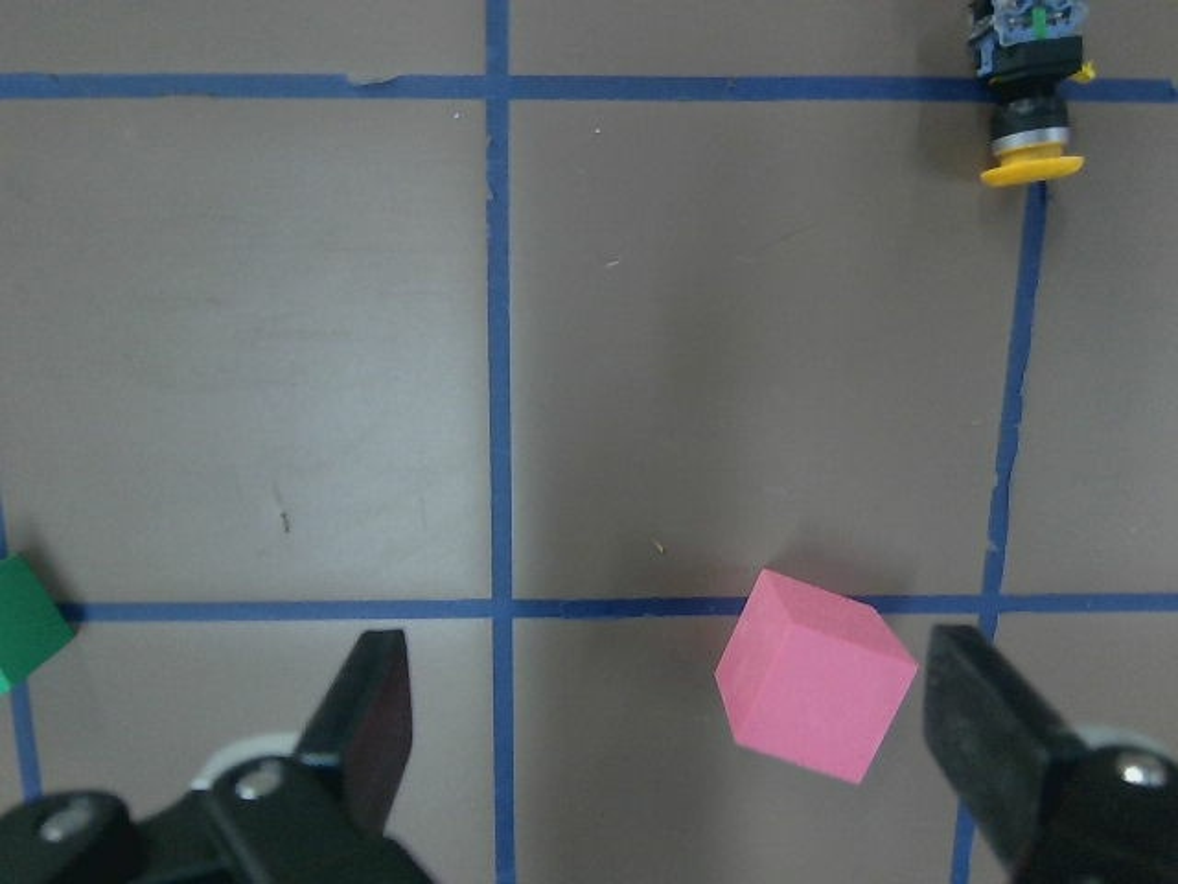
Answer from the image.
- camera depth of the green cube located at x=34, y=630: 393 millimetres.
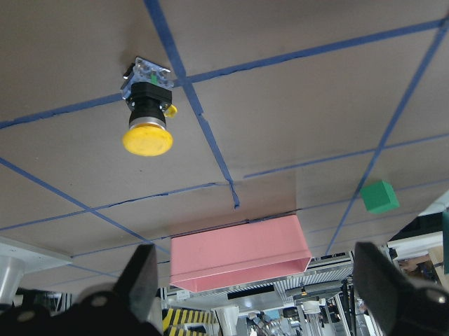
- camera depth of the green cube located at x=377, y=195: 635 millimetres.
